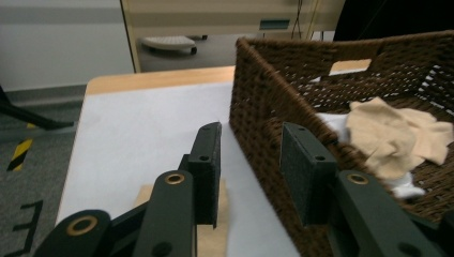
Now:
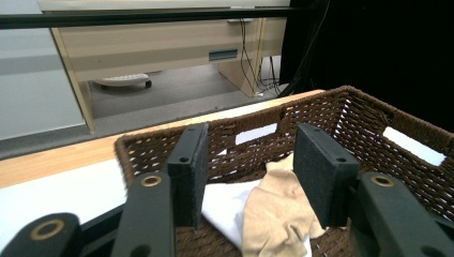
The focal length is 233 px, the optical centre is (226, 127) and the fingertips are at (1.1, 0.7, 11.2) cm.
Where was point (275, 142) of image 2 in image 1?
[365, 81]
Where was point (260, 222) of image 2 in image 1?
[368, 134]
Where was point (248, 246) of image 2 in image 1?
[359, 150]
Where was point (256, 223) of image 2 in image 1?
[364, 134]
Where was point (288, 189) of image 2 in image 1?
[381, 121]
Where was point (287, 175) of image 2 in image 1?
[379, 109]
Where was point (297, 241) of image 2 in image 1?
[405, 155]
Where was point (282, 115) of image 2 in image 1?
[379, 50]
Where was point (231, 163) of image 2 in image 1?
[322, 92]
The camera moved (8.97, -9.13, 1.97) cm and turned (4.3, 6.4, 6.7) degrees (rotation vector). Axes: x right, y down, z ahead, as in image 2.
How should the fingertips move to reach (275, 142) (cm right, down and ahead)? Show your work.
In image 1: (365, 81)
Lens distortion: small
With the camera's turn undone = (365, 81) rotated by (-4.3, -6.4, -6.7) degrees = (325, 88)
Disparity in y = 88 − 142 = -54 px
Pixels from centre = 88 − 127 = -39 px
Depth = (focal length × move down − pixels from centre × move ahead) ÷ disparity = (233 × (-9.13) − (-39) × 1.97) ÷ (-54) = (-2127.29 − (-76.83)) ÷ (-54) = -2050.46 ÷ (-54) = 38.0 cm
Right of the camera = (x − centre x) × depth ÷ focal length = (275 − 226) × 38.0 ÷ 233 = 8.0 cm
Down from the camera = (y − centre y) × depth ÷ focal length = (142 − 127) × 38.0 ÷ 233 = 2.4 cm
Offset = (right, down, depth) − fingertips = (8.0, 2.4, 38.0) − (1.1, 0.7, 11.2) = (6.9, 1.7, 26.8) cm
Would the fingertips close on that exact spot? no
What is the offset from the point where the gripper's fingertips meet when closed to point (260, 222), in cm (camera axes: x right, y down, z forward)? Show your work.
In image 1: (368, 134)
Lens distortion: small
With the camera's turn undone = (368, 134) rotated by (-4.3, -6.4, -6.7) degrees = (336, 136)
Disparity in y = 136 − 222 = -86 px
Pixels from centre = 136 − 127 = 9 px
Depth = (focal length × move down − pixels from centre × move ahead) ÷ disparity = (233 × (-9.13) − 9 × 1.97) ÷ (-86) = (-2127.29 − 17.73) ÷ (-86) = -2145.02 ÷ (-86) = 24.9 cm
Right of the camera = (x − centre x) × depth ÷ focal length = (260 − 226) × 24.9 ÷ 233 = 3.6 cm
Down from the camera = (y − centre y) × depth ÷ focal length = (222 − 127) × 24.9 ÷ 233 = 10.2 cm
Offset = (right, down, depth) − fingertips = (3.6, 10.2, 24.9) − (1.1, 0.7, 11.2) = (2.5, 9.5, 13.7) cm
Would the fingertips close on that exact spot? no
